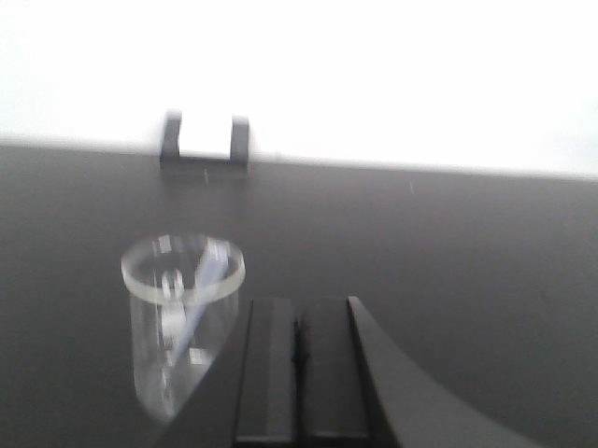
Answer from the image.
> For the spot at [380, 270] and the spot at [567, 353], which is farther from the camera?
spot at [380, 270]
> Quick one: depth of the spot at [13, 346], in m? Round it. Digits only.
0.35
> Depth to the spot at [339, 382], please. Answer in m. Round it. Digits only.
0.09
> What's the spatial distance between the spot at [339, 382] and the spot at [567, 353], in m? Round it. Digits only.
0.39
> What's the range from the camera to the spot at [334, 352], in m? Round it. Digits only.
0.10
> Where along the depth axis is the spot at [322, 371], counting from the camera, in m? Round it. Digits only.
0.09
> Camera distance of the spot at [206, 131], in m? Round it. Digits only.
0.80
